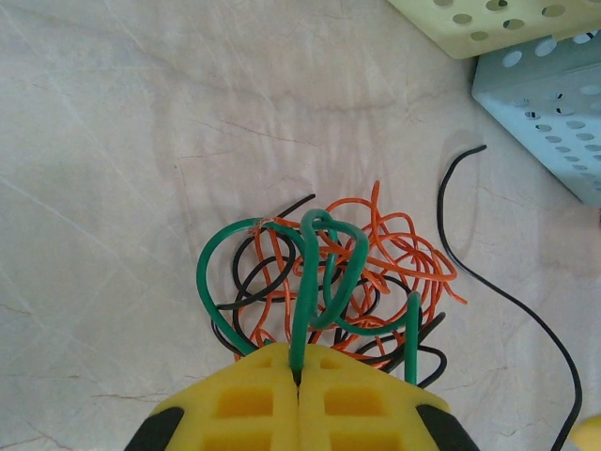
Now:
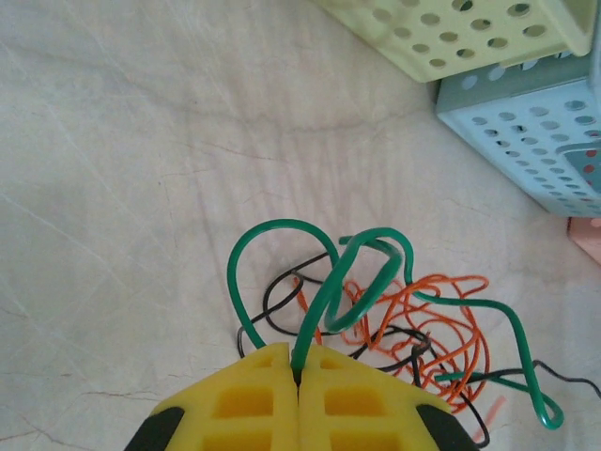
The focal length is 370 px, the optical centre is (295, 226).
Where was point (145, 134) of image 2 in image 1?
[159, 111]
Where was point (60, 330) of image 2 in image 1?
[67, 328]
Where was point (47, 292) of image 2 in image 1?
[52, 287]
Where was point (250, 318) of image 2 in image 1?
moved
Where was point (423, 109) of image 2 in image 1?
[458, 88]
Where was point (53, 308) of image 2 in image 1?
[60, 304]
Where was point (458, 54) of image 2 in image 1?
[505, 25]
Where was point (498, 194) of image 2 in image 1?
[531, 182]
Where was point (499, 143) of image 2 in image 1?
[539, 127]
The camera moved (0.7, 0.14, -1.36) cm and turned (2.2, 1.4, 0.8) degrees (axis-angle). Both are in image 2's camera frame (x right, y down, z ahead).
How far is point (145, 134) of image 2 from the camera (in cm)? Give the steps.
Same point in image 1: (159, 111)
Lens distortion: small
Without the rotation = (159, 111) rotated by (-2.2, -1.4, -0.8) degrees = (149, 127)
Parallax in y = 127 - 134 = -7 px, too small to triangulate
Depth by eye ≈ 13.1 cm
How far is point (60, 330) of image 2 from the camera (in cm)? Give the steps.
Same point in image 1: (67, 328)
Lens distortion: small
Without the rotation = (67, 328) rotated by (-2.2, -1.4, -0.8) degrees = (53, 349)
Parallax in y = 349 - 330 = 19 px
Pixels from centre = 349 - 226 = 123 px
Depth = (focal length × move down - pixels from centre × move ahead) / parallax = (370 × 0.14 - 123 × (-1.36)) / 19 = (51.8 - (-167.28)) / 19 = 219.08 / 19 = 11.5 cm
